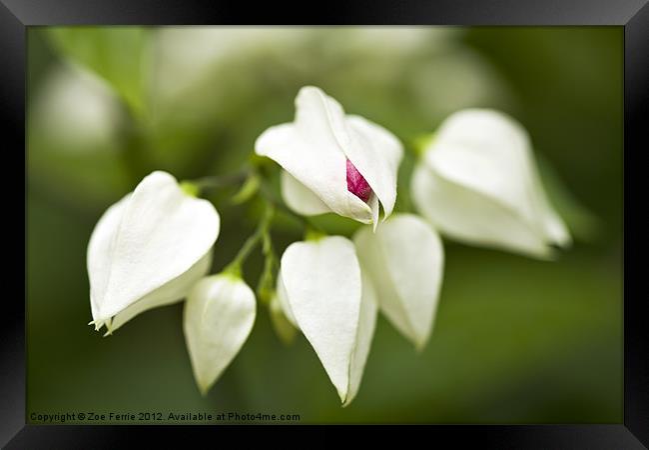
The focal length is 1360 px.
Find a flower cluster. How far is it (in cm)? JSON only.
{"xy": [327, 267], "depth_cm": 17.2}
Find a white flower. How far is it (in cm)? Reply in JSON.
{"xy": [329, 306], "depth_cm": 17.0}
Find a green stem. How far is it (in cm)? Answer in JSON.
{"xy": [250, 244], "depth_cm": 18.0}
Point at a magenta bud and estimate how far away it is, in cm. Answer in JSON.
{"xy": [357, 183], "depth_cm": 16.4}
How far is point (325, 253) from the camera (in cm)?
17.4
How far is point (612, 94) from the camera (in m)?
0.270
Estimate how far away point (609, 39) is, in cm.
26.5
